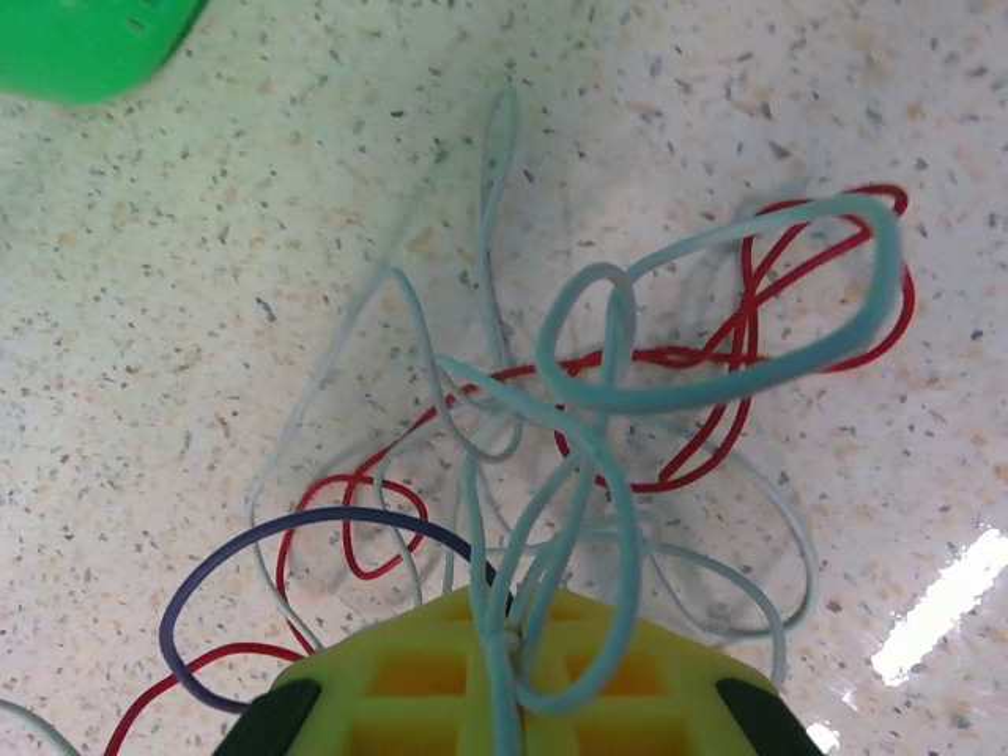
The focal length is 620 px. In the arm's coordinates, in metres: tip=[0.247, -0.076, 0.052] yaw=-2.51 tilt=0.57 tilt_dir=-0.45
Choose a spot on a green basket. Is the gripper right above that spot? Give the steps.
Green basket: pixel (68, 51)
Spot straight below the gripper: (571, 550)
Gap right in the image: about -0.109 m
Gap up in the image: about 0.114 m
Image right, in the arm's axes = (cos(yaw), sin(yaw)) = (cos(-2.51), sin(-2.51)) = (-0.807, -0.590)
Image up, in the arm's axes = (-sin(yaw), cos(yaw)) = (0.590, -0.807)
Move = gap right * image right + gap up * image up = -0.109 * (-0.807, -0.590) + 0.114 * (0.590, -0.807) = (0.155, -0.028) m
Goal = tip + move = (0.247, -0.076) + (0.155, -0.028) = (0.402, -0.104) m
Distance to move = sqrt(0.155^2 + (-0.028)^2) = 0.158 m
Lined up (within 0.02 m)? 0.158 >= 0.02, so no
